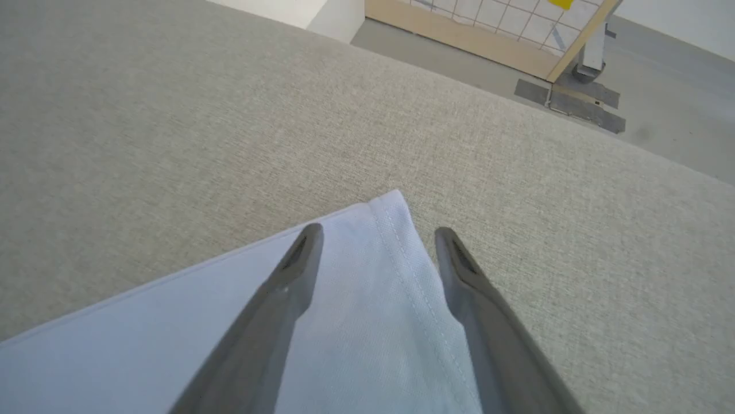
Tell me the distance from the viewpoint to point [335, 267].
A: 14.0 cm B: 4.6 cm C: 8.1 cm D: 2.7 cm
A
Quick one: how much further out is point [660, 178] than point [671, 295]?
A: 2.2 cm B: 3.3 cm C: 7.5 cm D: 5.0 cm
B
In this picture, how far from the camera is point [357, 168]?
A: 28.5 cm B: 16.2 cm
B
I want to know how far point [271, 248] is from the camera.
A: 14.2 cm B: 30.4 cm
A
